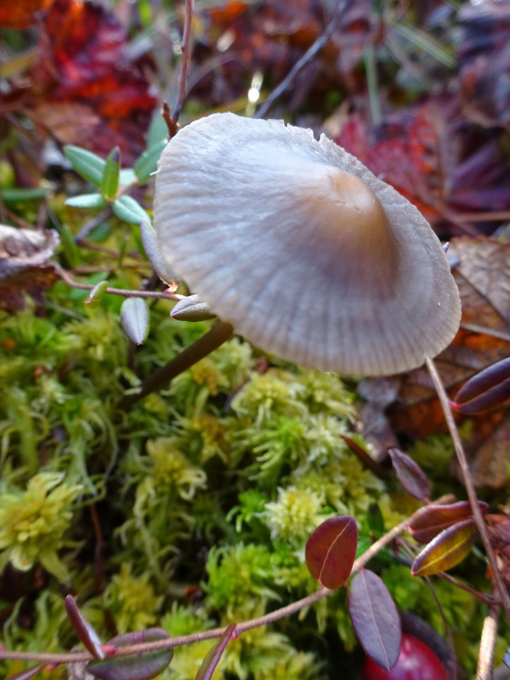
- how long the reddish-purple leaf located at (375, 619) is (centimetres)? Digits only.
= 1.1
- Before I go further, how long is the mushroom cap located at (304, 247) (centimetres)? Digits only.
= 3.3
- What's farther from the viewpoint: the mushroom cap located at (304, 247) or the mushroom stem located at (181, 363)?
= mushroom stem
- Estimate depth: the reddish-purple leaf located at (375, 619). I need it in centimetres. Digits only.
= 6.5
